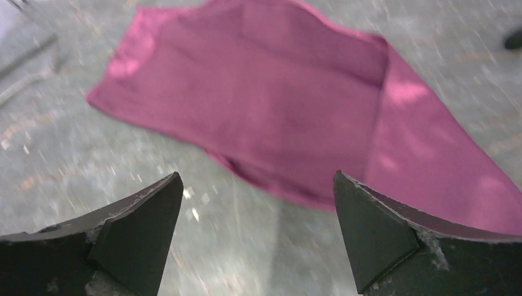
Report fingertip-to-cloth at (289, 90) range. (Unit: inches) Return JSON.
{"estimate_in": 6.4}
